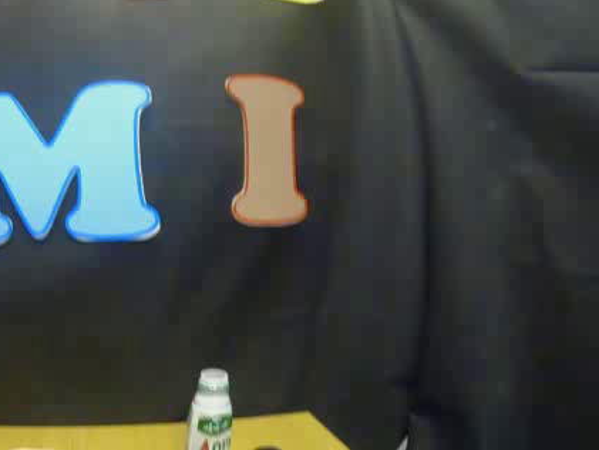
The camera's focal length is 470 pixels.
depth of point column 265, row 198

78.6 cm

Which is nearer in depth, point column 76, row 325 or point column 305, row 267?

point column 76, row 325

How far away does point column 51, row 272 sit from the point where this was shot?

63.8 cm

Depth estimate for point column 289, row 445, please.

71.9 cm

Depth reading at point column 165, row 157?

71.7 cm

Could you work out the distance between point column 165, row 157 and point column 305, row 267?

31.3 cm

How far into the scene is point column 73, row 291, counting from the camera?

65.2 cm

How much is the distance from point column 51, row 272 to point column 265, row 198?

37.6 cm

